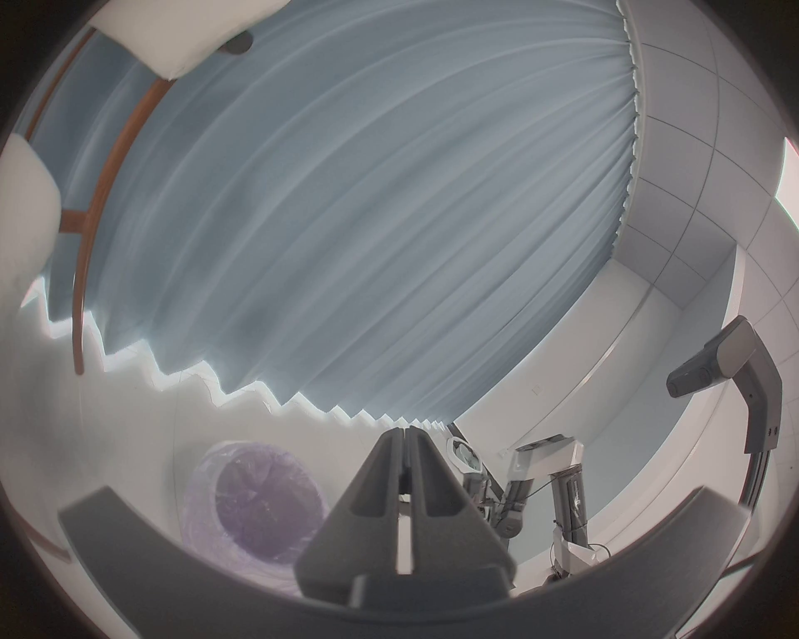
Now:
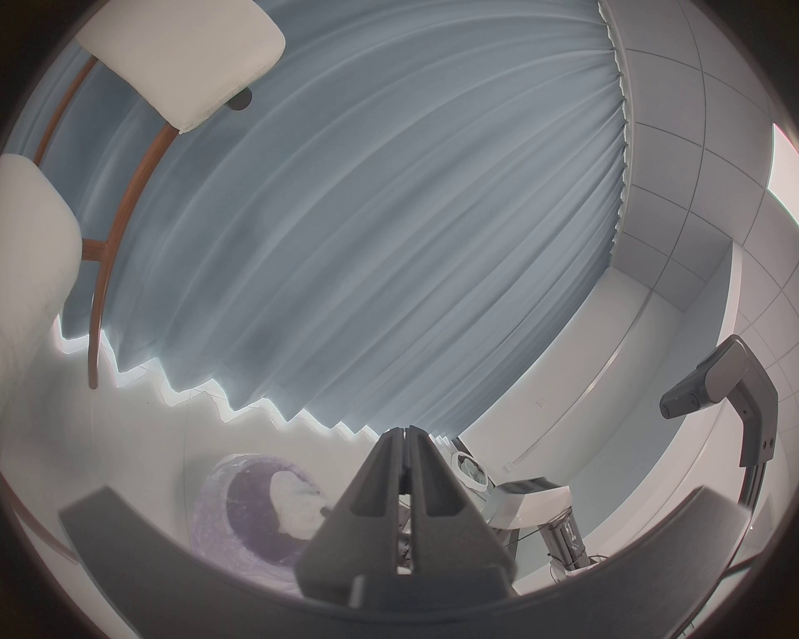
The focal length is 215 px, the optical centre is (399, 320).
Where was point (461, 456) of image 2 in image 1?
[456, 441]
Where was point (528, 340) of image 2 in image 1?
[528, 327]
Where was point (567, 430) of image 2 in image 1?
[562, 419]
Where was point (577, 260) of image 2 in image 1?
[581, 249]
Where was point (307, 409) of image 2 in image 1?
[302, 392]
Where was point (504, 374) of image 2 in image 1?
[502, 360]
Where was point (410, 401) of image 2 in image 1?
[408, 385]
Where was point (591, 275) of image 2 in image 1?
[593, 265]
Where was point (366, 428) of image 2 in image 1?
[363, 412]
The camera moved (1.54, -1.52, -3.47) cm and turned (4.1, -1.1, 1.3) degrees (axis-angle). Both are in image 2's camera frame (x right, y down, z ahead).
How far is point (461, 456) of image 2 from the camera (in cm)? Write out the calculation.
In image 1: (456, 441)
Lens distortion: too large to triangulate
Estimated depth: about 171.1 cm
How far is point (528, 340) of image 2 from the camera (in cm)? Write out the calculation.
In image 1: (528, 327)
Lens distortion: too large to triangulate
Estimated depth: about 139.7 cm
